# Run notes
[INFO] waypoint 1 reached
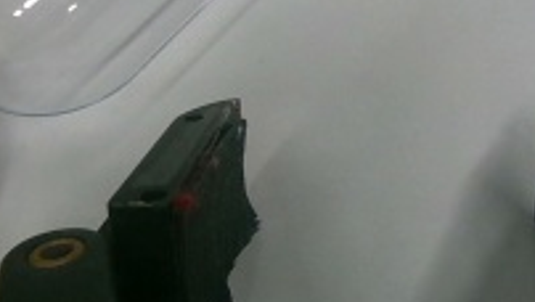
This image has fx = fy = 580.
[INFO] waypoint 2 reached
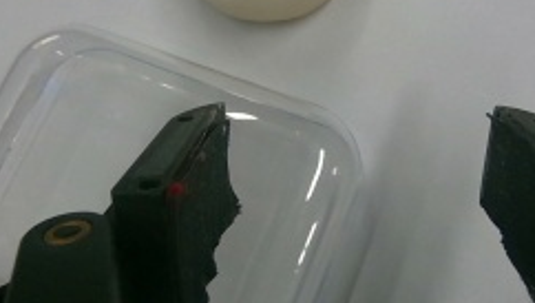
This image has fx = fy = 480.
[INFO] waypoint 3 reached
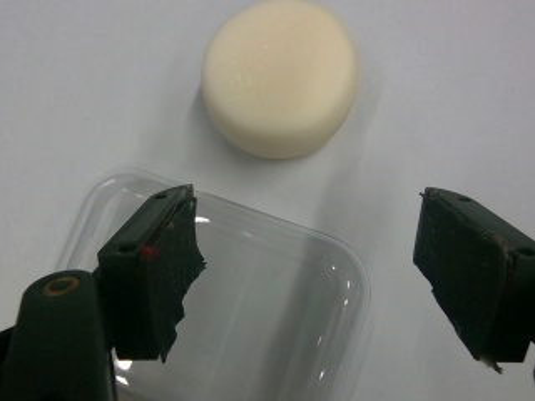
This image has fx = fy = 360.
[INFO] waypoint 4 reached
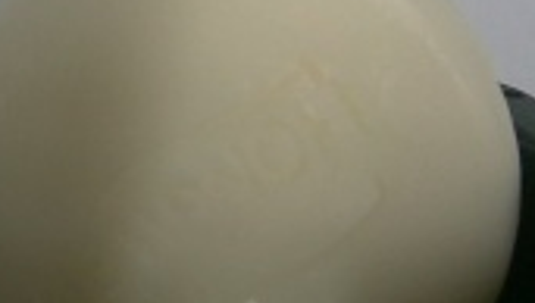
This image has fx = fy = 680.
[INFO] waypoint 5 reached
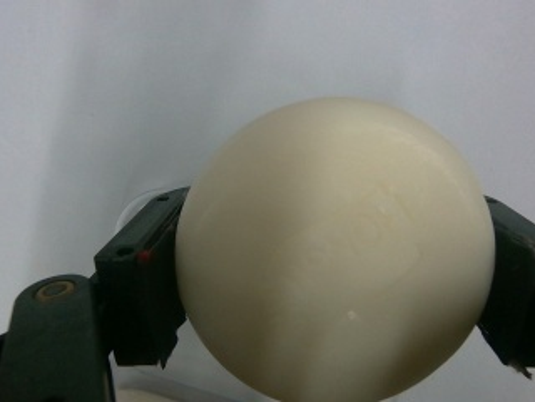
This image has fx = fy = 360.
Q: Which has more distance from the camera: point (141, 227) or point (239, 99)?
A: Probably point (239, 99).
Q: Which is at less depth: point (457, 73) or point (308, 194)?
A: Point (308, 194), it seems.
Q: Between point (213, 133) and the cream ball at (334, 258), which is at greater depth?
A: The farther one is point (213, 133).
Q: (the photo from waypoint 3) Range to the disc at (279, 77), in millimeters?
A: Roughly 142 mm.
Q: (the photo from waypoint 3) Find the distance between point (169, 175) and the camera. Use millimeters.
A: I'd say 181 mm.
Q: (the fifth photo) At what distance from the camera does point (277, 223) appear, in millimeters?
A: Approximately 68 mm.
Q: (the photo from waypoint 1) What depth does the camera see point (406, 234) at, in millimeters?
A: Depth: 104 mm.
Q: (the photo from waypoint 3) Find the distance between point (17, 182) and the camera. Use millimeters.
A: Estimated at 192 mm.
